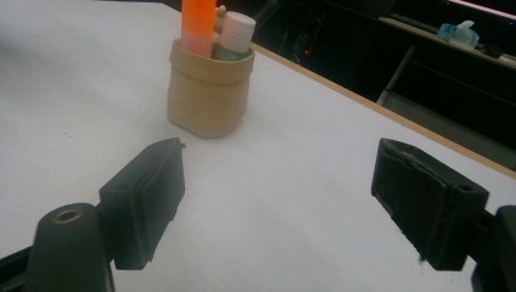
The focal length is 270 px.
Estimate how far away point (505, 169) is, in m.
0.403
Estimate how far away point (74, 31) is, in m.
0.376
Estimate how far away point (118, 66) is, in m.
0.325
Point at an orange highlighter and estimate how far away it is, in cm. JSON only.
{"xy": [200, 27], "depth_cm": 20.4}
